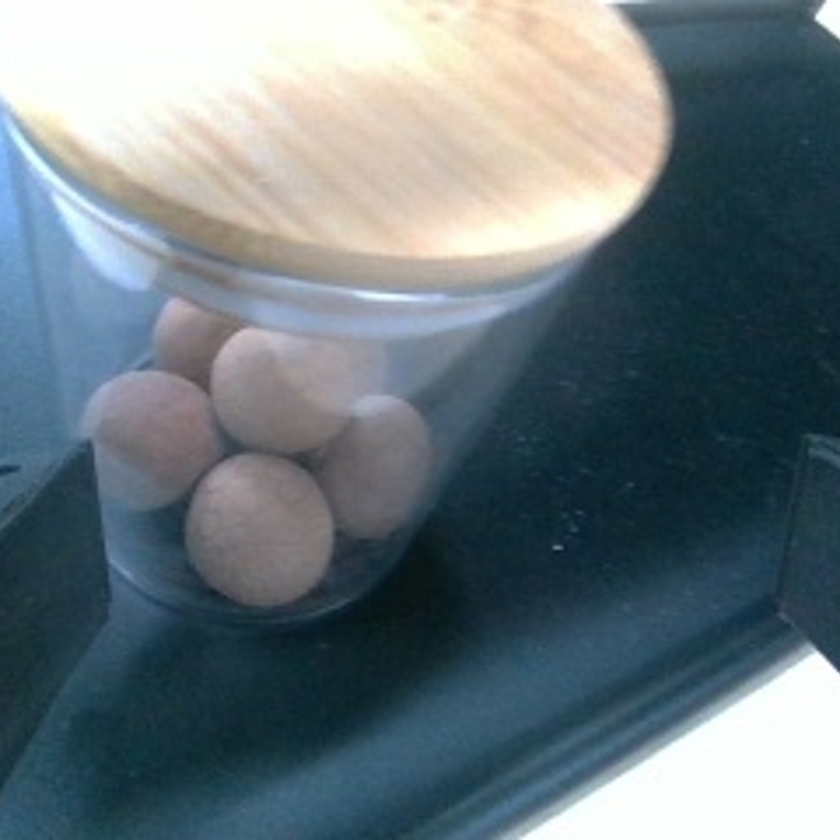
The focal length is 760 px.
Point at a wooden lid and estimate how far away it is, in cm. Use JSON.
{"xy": [379, 145], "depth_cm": 6.3}
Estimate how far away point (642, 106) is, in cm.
7.6
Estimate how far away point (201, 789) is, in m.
0.113
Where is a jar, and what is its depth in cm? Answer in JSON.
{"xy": [327, 176], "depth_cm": 6.0}
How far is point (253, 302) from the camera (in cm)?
6.2
